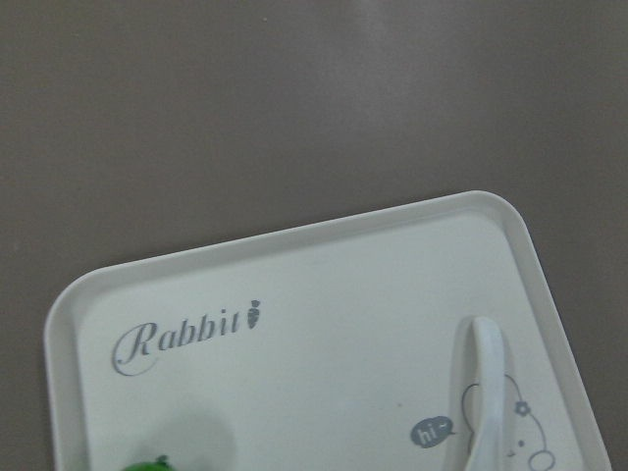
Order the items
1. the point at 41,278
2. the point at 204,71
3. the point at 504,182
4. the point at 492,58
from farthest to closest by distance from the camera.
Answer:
1. the point at 492,58
2. the point at 504,182
3. the point at 204,71
4. the point at 41,278

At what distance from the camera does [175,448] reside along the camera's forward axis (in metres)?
0.25

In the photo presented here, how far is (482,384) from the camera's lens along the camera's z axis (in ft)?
0.96

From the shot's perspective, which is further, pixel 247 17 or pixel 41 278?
pixel 247 17

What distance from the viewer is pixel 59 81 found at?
0.30 m

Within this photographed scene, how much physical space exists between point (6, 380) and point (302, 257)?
0.18 meters

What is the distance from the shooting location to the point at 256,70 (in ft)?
1.07

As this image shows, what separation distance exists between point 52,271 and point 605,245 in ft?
1.24

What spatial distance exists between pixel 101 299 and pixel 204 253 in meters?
0.06

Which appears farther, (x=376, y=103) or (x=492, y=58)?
(x=492, y=58)

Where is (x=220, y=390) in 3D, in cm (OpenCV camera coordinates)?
(-5.4, 8.8, 26.4)

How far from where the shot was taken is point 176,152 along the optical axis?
0.979ft

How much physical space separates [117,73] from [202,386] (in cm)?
21.1

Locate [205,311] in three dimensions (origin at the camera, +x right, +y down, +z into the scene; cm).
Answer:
(-6.5, 4.4, 27.4)

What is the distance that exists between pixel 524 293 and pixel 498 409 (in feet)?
0.26

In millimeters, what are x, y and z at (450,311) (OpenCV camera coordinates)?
(90, 48, 302)

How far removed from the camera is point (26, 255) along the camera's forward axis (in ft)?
0.87

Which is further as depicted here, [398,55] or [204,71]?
[398,55]

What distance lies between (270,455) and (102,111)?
23.8 cm

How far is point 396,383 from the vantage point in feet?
0.93

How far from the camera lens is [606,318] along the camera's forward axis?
324mm

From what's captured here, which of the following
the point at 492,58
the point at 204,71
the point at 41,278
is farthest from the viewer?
the point at 492,58

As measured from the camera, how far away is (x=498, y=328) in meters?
0.30
